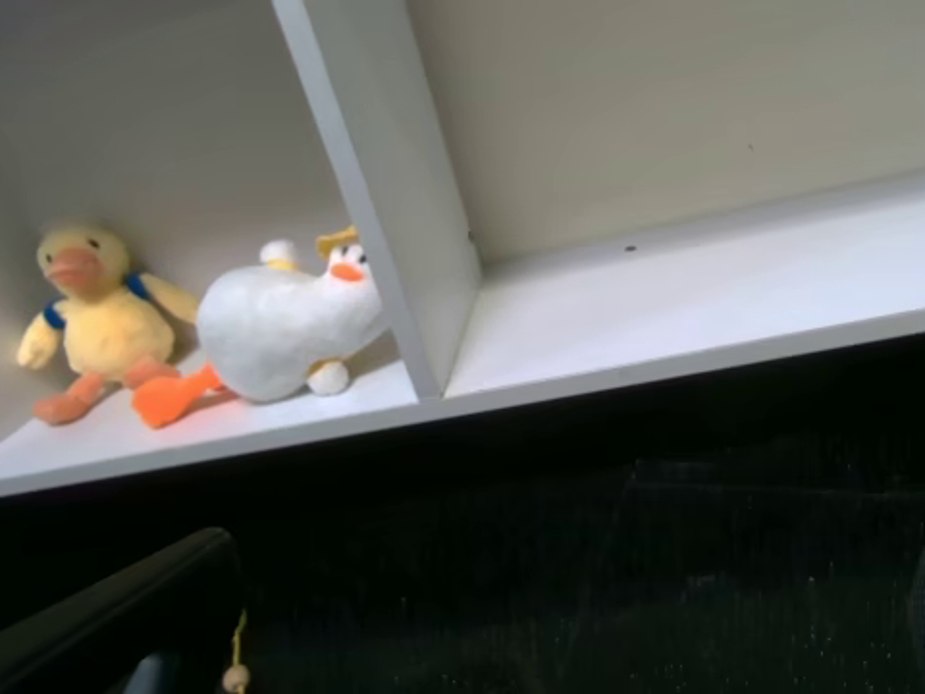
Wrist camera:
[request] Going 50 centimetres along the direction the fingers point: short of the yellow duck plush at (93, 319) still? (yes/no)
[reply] no
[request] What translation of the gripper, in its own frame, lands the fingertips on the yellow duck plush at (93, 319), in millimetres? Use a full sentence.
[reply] The fingertips will meet the yellow duck plush at (93, 319) after a gripper-frame move of 305 millimetres to the left, 104 millimetres down and 299 millimetres forward.
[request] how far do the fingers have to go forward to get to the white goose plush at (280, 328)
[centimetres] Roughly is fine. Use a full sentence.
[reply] Along the gripper's pointing direction, the white goose plush at (280, 328) lies ahead of the fingertips by 22 centimetres.
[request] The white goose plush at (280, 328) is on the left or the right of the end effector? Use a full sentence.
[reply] To bring the tool in line with the white goose plush at (280, 328), nudge it left.
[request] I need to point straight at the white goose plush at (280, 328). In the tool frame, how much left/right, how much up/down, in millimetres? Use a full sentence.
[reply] In the end effector's frame, pointing the fingers straight at the white goose plush at (280, 328) calls for a shift of 143 millimetres to the left and 73 millimetres down.
